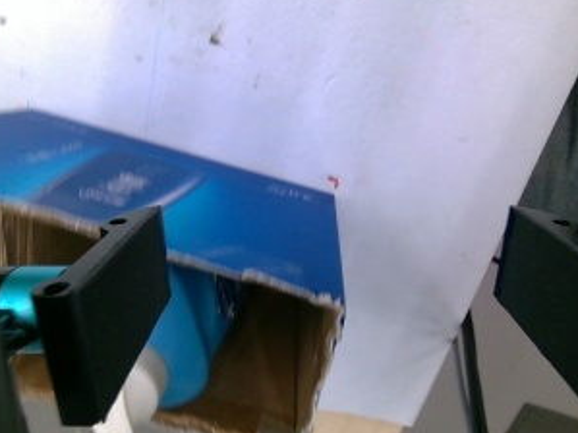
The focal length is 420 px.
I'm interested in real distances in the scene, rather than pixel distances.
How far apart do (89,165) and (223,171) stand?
96 mm

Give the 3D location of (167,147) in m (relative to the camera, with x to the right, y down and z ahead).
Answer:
(-0.095, -0.054, 0.330)

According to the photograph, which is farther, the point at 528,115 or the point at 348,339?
the point at 348,339

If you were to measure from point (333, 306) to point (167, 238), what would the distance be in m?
0.079

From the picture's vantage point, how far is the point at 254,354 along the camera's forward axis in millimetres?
270

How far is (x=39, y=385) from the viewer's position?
0.689ft

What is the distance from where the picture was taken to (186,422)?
8.36 inches

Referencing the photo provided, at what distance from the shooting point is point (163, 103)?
12.66 inches

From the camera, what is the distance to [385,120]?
0.316 meters

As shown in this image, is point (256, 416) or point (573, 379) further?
point (256, 416)

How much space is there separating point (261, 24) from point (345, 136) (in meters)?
0.100

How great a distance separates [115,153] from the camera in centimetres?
27.9

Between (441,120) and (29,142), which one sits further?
(441,120)

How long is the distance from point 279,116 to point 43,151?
159 millimetres

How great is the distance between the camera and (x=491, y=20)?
0.289 m

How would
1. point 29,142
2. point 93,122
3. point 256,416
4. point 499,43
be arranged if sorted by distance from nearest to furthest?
1. point 256,416
2. point 29,142
3. point 499,43
4. point 93,122

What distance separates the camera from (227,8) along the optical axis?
296mm

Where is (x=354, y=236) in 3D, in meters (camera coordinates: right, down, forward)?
(0.055, 0.017, 0.350)

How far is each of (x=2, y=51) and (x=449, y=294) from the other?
405 millimetres

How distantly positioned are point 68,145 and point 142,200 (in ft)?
0.293

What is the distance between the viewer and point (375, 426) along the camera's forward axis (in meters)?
0.426

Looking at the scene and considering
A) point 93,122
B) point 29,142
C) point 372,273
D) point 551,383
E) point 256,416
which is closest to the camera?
point 256,416

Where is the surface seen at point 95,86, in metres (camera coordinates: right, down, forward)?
(-0.146, -0.099, 0.320)
